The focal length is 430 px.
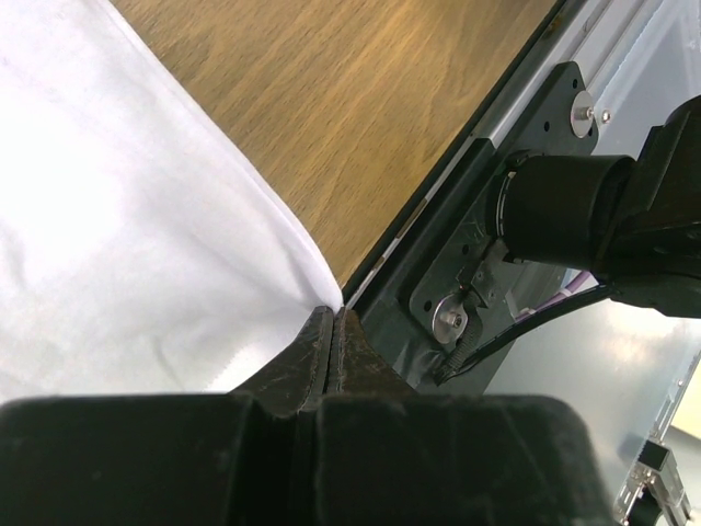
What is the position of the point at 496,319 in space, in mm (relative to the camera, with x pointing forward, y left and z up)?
(278, -93, -33)

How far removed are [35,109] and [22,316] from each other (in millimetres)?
62

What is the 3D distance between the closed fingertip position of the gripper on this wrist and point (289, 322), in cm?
2.9

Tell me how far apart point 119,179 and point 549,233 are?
0.648 ft

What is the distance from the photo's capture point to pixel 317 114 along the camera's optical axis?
179mm

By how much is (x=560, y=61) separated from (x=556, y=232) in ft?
0.430

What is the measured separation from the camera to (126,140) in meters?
0.137

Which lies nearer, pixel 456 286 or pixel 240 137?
pixel 240 137

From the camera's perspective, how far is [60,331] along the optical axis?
13.7 cm

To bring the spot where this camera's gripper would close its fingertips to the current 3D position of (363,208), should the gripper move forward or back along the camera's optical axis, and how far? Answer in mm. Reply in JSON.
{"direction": "forward", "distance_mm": 54}

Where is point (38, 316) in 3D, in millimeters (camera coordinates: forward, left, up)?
(133, 99, -15)

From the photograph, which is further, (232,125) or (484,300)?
(484,300)

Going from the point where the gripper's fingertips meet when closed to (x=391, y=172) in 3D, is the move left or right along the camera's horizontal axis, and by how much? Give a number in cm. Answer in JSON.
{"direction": "right", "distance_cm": 2.4}

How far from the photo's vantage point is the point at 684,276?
0.160m

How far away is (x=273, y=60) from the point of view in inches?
6.44

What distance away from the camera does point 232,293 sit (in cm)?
16.3

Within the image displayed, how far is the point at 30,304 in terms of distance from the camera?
131 mm

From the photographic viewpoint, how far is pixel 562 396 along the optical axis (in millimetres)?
375

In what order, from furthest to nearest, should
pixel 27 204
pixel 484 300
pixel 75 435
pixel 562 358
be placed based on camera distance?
pixel 562 358
pixel 484 300
pixel 27 204
pixel 75 435

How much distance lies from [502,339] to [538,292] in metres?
0.093

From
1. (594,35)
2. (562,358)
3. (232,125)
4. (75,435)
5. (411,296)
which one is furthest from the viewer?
(562,358)

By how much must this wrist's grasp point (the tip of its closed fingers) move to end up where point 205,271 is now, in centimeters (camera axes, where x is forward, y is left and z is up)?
(0.8, 4.9, 1.5)

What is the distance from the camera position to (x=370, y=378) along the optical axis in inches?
3.32

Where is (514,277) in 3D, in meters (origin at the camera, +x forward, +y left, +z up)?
(0.283, -0.106, -0.006)

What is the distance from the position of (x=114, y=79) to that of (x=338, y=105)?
0.285ft

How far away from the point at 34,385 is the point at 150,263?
0.052 metres
